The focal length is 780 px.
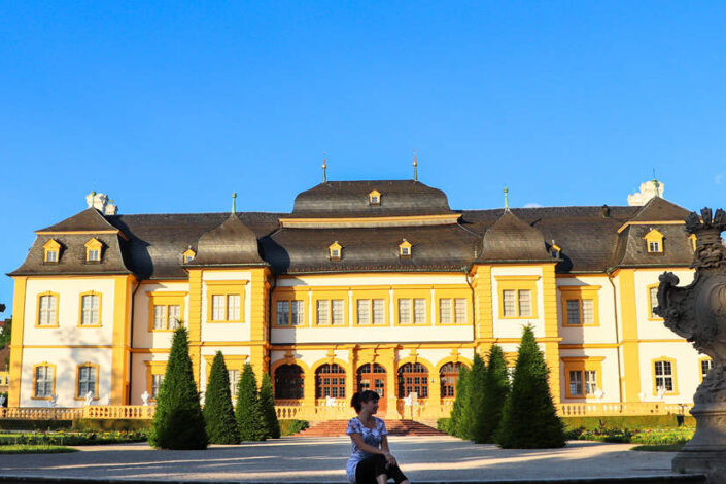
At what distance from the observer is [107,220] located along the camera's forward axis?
43.1 metres

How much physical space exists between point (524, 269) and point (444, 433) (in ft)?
34.8

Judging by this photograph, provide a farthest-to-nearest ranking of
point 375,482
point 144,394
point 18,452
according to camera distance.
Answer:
1. point 144,394
2. point 18,452
3. point 375,482

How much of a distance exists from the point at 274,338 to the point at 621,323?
1724 centimetres

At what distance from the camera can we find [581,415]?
109 ft

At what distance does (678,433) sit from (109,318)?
27.8 metres

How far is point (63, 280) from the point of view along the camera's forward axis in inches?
1573

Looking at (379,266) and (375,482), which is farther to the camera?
(379,266)

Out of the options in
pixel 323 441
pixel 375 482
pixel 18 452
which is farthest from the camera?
pixel 323 441

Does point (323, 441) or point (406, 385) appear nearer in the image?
point (323, 441)

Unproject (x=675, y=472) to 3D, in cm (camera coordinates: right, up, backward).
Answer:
(352, -260, -893)

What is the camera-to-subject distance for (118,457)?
48.2 feet

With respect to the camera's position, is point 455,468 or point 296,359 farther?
point 296,359

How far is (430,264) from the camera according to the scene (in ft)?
132

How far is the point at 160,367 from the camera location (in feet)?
132

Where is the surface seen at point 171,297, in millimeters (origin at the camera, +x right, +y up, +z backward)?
(-10111, -2911, -40865)

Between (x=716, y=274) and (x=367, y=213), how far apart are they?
34.1 meters

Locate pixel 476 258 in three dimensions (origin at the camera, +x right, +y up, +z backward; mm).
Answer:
(5505, -840, -38410)

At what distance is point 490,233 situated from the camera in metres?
39.1

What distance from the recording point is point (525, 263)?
3816 centimetres

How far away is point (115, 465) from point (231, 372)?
86.1ft

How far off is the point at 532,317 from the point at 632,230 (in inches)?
278

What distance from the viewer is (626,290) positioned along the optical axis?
38802 mm
